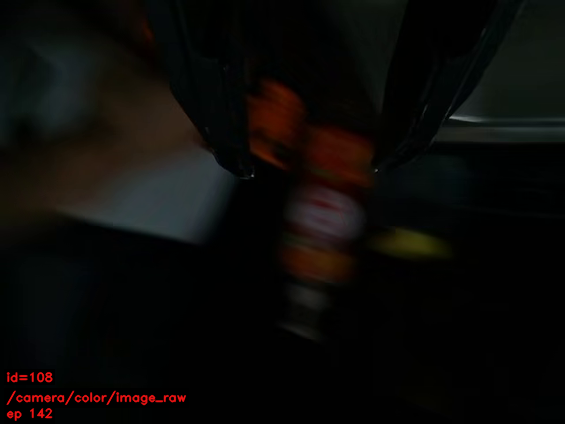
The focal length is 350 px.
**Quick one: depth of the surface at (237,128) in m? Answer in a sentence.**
The camera sees the surface at (237,128) at a depth of 0.087 metres.

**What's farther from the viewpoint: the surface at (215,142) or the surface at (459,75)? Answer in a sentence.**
Of the surface at (215,142) and the surface at (459,75), the camera is farther from the surface at (215,142).

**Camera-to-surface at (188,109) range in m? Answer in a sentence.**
The estimated depth of the surface at (188,109) from the camera is 0.079 metres.

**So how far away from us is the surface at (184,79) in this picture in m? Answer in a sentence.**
The surface at (184,79) appears at a camera distance of 0.071 metres.

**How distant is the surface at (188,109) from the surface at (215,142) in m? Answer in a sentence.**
The estimated distance from the surface at (188,109) to the surface at (215,142) is 0.013 metres.

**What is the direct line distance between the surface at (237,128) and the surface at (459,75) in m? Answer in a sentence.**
In the real scene, the surface at (237,128) and the surface at (459,75) are separated by 0.050 metres, point to point.

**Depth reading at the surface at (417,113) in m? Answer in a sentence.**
From where the picture was taken, the surface at (417,113) is about 0.078 metres away.

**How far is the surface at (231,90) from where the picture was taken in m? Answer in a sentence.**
The distance between the camera and the surface at (231,90) comes out to 0.075 metres.

